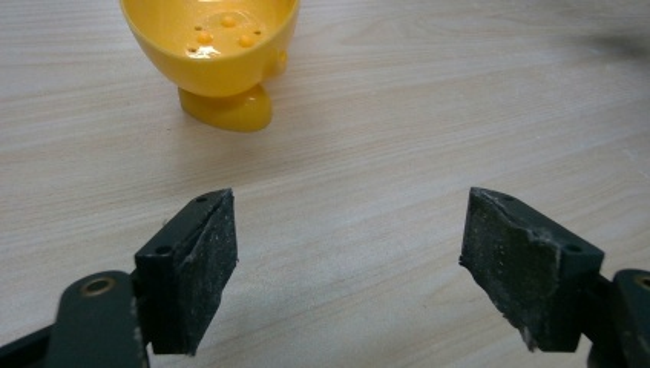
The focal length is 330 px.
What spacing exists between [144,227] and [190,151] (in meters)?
0.047

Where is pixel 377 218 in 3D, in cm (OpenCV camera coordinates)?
(2.5, 1.6, 16.0)

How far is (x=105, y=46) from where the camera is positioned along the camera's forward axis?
218 mm

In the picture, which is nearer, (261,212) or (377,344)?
(377,344)

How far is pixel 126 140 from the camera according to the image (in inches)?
6.66

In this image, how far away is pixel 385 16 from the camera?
0.969ft

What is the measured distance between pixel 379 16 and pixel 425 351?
27.1 cm

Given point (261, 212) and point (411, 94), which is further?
point (411, 94)

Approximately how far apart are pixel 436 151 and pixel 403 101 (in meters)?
0.045

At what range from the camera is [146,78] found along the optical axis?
0.657 feet

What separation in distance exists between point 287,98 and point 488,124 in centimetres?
13.1

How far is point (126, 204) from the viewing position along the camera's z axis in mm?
147

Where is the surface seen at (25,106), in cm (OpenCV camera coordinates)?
(-15.8, -4.1, 17.4)

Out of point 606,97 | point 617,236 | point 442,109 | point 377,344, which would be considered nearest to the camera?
point 377,344

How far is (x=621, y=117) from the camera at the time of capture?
241 millimetres

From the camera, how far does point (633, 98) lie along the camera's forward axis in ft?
0.854

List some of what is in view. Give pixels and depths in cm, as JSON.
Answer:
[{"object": "yellow plastic soap dish", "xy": [210, 46], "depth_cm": 15.4}]

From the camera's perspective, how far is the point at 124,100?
187 mm
